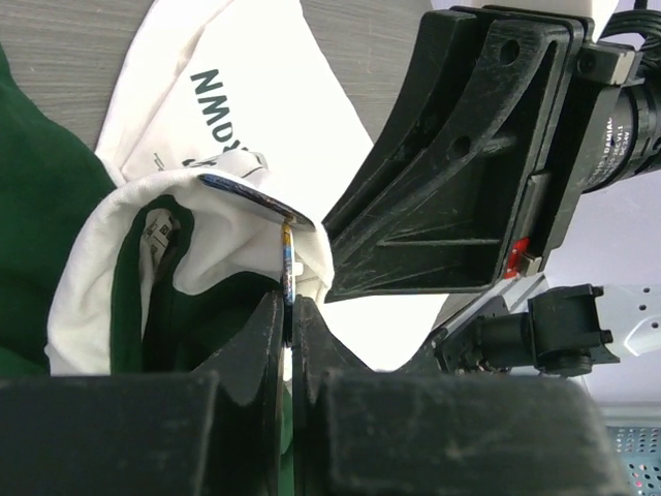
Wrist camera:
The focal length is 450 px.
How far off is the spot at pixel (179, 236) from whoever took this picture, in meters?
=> ~0.179 m.
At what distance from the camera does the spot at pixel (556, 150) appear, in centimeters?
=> ~17.0 cm.
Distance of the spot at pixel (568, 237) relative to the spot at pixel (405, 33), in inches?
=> ~16.9 in.
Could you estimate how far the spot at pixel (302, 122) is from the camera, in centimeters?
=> ~43.8 cm.
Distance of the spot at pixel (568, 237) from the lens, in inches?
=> ~30.7 in.
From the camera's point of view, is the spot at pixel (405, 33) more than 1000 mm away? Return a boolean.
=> False
